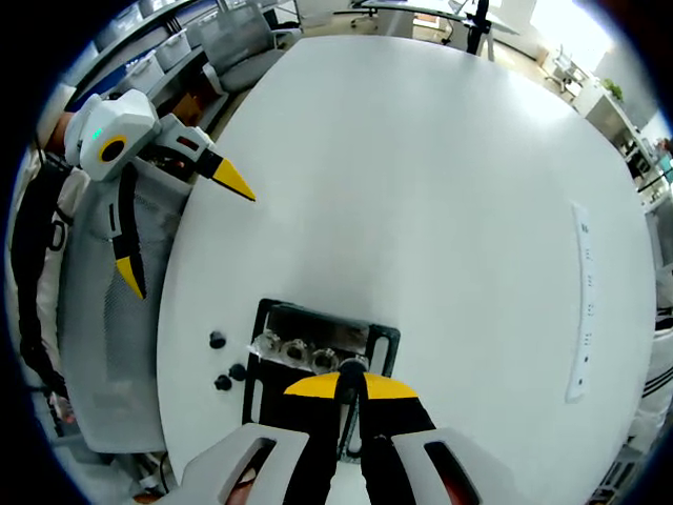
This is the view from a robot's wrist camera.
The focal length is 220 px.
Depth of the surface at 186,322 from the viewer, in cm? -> about 21.4 cm
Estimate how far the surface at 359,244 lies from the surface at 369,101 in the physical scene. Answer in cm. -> about 22.6 cm
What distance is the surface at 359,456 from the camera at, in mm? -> about 166 mm
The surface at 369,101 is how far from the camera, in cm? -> about 25.8 cm
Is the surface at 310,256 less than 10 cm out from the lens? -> no
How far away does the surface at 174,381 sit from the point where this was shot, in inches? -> about 7.9 in
